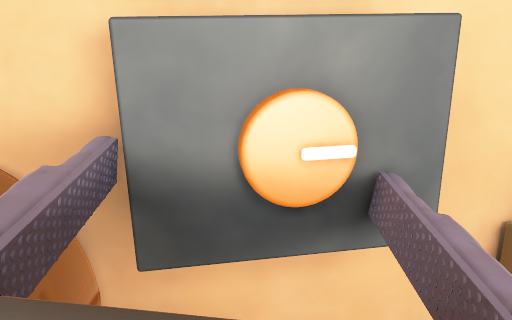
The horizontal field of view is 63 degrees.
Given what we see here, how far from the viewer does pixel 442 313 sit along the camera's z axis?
134mm

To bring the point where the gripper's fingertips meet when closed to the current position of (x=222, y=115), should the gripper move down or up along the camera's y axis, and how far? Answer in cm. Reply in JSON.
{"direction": "up", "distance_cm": 2.9}

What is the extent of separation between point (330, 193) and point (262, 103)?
2.12 inches

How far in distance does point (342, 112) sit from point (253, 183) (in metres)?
0.051

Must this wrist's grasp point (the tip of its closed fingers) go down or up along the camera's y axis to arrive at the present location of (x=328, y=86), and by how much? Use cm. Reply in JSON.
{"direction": "up", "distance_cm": 4.3}

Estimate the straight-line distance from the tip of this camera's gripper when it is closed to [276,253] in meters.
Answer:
0.043

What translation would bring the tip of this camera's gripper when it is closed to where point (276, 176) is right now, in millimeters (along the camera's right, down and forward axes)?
(13, -1, -18)

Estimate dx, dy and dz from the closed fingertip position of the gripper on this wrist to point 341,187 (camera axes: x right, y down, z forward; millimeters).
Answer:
(47, 5, 1)

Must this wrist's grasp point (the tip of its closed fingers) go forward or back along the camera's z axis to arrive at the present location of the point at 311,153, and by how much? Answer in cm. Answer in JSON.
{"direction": "back", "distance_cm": 2.3}

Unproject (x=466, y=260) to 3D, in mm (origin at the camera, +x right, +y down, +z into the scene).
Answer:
(67, 32, 132)

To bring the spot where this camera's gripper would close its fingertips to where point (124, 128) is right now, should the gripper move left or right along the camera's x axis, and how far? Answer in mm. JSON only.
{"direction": "left", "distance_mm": 54}

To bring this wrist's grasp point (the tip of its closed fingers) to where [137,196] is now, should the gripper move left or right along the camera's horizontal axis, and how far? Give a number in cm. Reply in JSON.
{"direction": "left", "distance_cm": 5.1}

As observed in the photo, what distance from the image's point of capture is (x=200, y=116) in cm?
18.7

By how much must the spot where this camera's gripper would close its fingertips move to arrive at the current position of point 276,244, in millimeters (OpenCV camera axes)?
(15, 35, 5)

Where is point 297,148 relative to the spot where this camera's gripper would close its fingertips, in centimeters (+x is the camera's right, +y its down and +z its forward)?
(2.3, -1.4, -2.0)

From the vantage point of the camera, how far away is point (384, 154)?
208 millimetres

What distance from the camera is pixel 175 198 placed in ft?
0.645

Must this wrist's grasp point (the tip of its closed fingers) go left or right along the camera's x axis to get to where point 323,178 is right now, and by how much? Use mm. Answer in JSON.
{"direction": "right", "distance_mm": 36}

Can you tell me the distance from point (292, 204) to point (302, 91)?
53mm

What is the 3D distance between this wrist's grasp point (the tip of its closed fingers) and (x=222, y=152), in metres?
0.022
